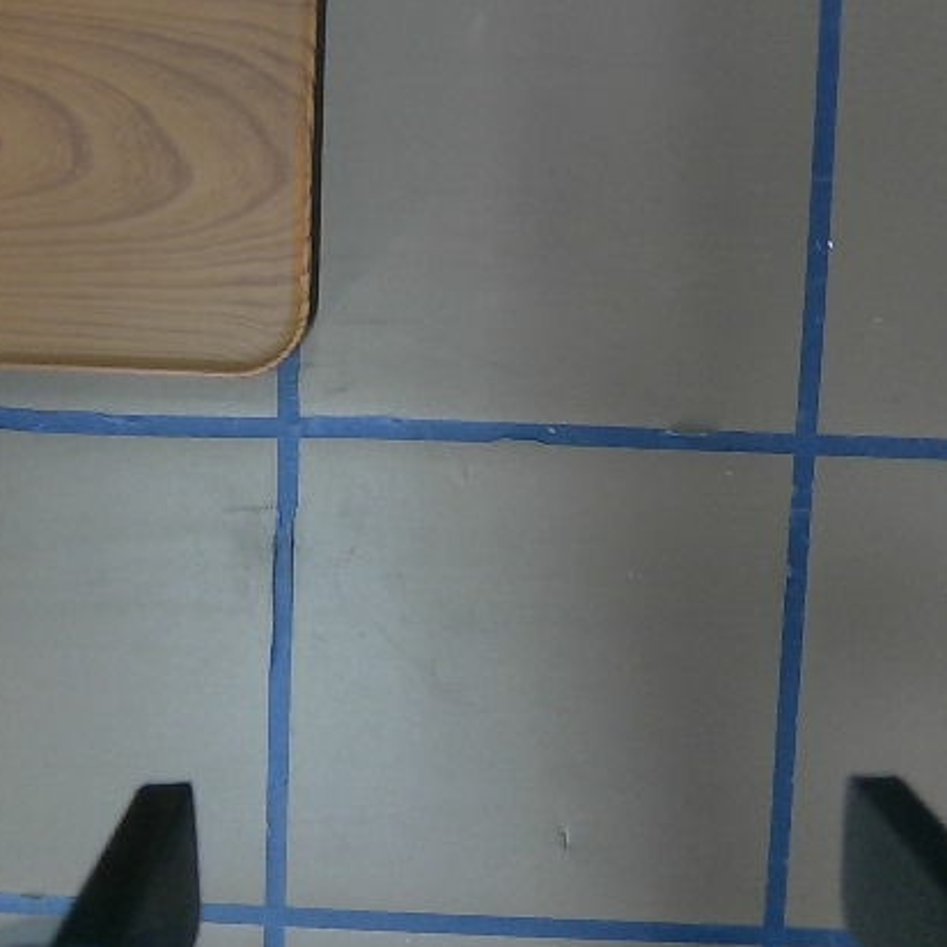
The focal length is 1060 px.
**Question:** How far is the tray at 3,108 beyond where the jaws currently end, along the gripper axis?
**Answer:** 0.348m along the approach axis.

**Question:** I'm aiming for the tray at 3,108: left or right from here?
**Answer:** From what I can see, left.

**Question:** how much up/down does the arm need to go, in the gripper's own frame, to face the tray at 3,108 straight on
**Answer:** The tray at 3,108 is 0.167m up.

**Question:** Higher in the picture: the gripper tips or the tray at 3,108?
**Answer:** In the picture, the tray at 3,108 appears higher than the gripper tips.

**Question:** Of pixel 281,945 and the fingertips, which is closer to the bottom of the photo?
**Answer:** Pixel 281,945 is closer to the bottom edge than the fingertips.

